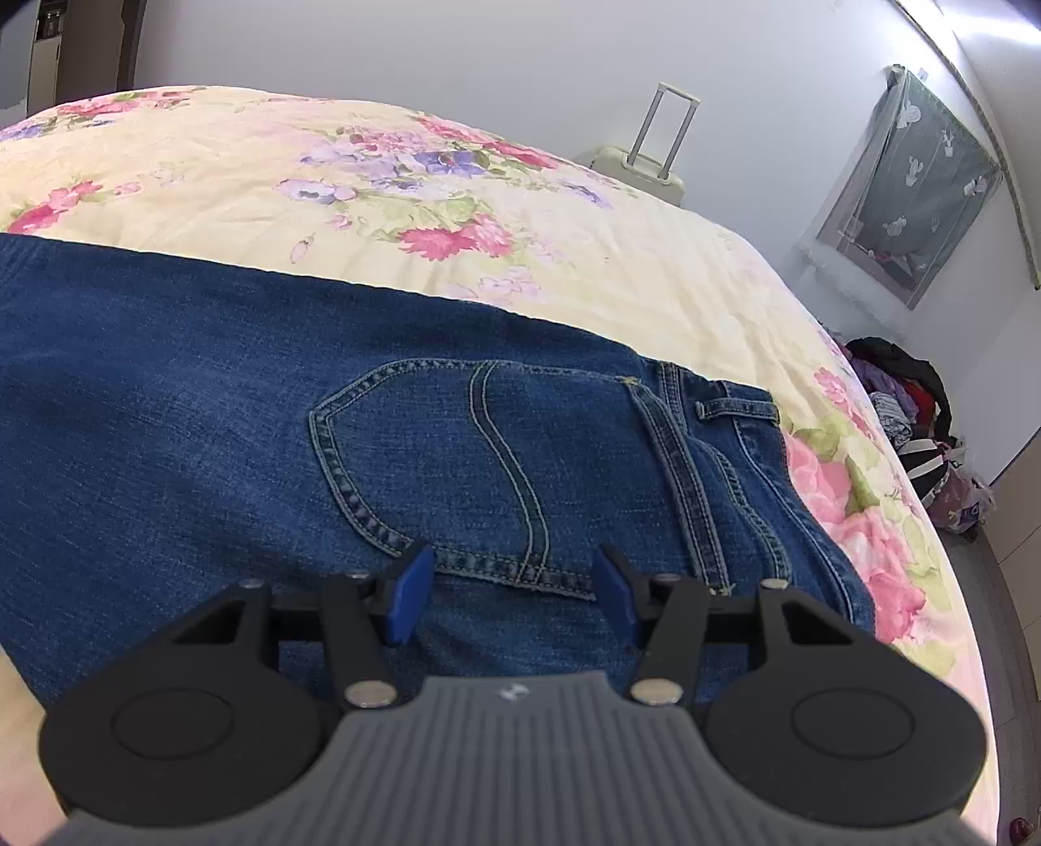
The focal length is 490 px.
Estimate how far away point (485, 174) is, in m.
0.581
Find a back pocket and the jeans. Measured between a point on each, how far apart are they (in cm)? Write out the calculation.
Back pocket: at (514, 465), depth ≈ 21.9 cm
Jeans: at (203, 427), depth ≈ 19.1 cm
Difference in the image plane ≈ 14.4 cm
Depth difference = 21.9 - 19.1 = 2.8 cm
Straight-line distance = √(difference in the image plane² + depth difference²) = √(14.4² + 2.8²) = 14.7 cm
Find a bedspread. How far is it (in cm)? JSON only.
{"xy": [334, 189], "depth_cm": 43.0}
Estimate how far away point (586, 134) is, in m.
1.672
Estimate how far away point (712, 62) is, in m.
1.384
